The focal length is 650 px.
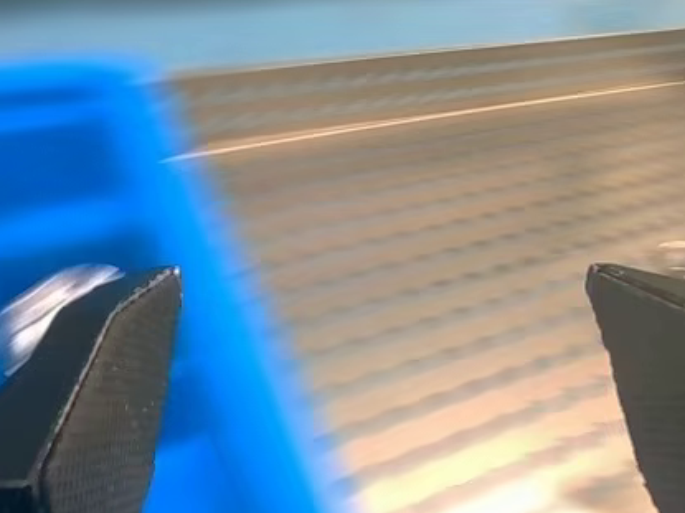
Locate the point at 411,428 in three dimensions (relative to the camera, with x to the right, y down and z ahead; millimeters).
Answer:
(23, 57, 220)

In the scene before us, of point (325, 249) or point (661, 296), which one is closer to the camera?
point (661, 296)

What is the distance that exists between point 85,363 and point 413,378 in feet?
0.580

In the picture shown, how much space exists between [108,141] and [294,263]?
8.7 centimetres

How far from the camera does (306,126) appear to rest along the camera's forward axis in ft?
1.081

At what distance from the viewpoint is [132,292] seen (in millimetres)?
85

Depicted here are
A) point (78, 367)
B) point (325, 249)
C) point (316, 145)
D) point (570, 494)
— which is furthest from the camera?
point (316, 145)

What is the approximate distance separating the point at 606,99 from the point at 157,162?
30.3 cm

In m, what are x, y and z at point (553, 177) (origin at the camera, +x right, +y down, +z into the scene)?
(0.110, -0.042, 0.338)

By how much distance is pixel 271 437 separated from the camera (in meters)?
0.144

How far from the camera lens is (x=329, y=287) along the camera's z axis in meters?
0.260

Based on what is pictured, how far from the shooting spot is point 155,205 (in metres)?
0.200

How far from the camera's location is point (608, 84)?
15.69 inches

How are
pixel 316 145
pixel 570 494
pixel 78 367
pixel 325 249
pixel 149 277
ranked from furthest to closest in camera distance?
pixel 316 145, pixel 325 249, pixel 570 494, pixel 149 277, pixel 78 367

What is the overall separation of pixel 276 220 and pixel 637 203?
18.4cm

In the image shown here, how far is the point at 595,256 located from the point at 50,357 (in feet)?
0.886

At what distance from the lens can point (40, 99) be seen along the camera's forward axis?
0.229m

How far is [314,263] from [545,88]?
200 mm

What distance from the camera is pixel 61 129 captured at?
23.1 cm

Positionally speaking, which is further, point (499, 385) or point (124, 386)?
point (499, 385)

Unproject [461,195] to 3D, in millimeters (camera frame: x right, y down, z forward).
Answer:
(58, -30, 317)

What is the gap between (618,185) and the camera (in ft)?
1.116

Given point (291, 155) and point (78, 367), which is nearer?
point (78, 367)
